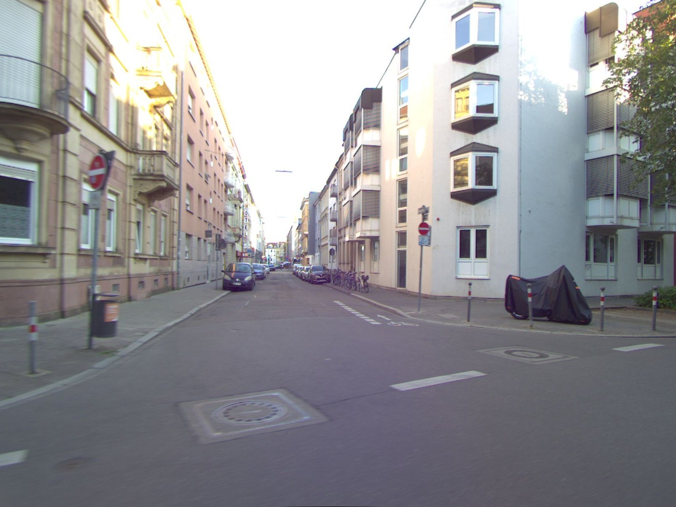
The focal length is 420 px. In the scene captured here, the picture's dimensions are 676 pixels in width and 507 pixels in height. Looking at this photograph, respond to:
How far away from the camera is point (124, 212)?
14.4 metres

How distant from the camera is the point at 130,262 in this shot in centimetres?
1477

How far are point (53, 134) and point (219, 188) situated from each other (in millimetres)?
29550

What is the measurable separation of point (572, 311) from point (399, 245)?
13.1 m

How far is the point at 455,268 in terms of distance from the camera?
58.5 ft

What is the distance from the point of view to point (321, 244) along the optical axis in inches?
2389

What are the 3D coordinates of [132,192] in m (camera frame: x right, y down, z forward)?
(-7.25, -2.07, 14.59)

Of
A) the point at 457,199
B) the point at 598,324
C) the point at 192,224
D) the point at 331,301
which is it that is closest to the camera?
the point at 598,324

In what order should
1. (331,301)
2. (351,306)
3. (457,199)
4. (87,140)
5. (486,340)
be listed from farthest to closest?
(457,199), (331,301), (351,306), (87,140), (486,340)

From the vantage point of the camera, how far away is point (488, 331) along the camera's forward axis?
368 inches

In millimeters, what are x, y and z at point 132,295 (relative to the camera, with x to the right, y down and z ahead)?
(-7319, 1456, 14687)

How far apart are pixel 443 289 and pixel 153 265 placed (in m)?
12.6

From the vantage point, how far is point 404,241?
2328 cm

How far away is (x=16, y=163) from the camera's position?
9.04 m

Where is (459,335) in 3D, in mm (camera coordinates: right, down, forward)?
(2506, 1628, 8632)

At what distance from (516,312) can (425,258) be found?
6.78m

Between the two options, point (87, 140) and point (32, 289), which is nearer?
point (32, 289)

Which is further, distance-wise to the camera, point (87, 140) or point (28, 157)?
point (87, 140)

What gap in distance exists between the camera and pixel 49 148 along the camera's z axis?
9.66 m

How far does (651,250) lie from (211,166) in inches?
1169

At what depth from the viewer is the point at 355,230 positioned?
29.1 m

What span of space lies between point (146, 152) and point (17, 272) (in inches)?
279
